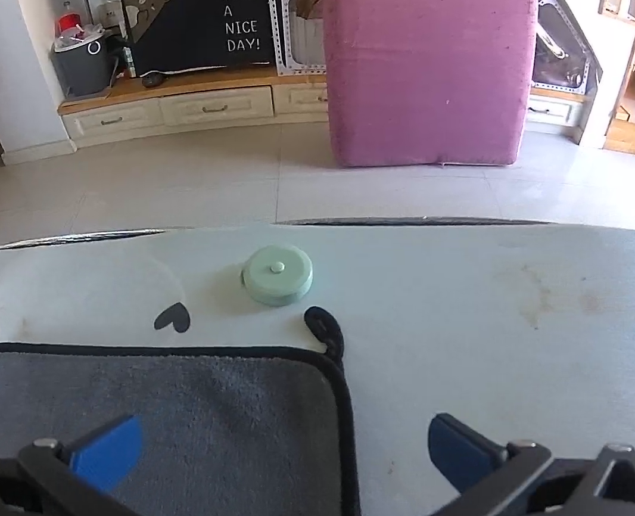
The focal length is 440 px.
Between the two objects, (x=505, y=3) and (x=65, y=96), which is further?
(x=65, y=96)

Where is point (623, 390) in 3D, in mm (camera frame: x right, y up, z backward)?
(224, -87, -253)

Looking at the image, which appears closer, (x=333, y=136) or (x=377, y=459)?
(x=377, y=459)

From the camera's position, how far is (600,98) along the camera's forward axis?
1662 mm

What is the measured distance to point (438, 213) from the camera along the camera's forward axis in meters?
1.492

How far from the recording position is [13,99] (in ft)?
5.346

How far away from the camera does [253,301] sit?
0.315 metres

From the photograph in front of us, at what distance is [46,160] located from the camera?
1851mm

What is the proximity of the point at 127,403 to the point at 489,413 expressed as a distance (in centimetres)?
22.9

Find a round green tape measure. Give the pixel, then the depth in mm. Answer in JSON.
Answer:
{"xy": [276, 282], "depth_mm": 311}

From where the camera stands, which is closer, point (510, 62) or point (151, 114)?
point (510, 62)

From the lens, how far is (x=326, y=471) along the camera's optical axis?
0.215 metres

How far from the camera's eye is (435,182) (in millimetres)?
1607

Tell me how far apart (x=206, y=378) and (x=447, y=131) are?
1.521 metres

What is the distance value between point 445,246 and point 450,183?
1.345 m

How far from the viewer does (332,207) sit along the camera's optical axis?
1516mm

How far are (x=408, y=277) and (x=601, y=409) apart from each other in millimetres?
174

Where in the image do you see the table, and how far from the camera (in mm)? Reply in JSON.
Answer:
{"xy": [547, 348], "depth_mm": 281}

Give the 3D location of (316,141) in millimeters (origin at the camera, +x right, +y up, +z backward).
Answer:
(0, 479, -1780)
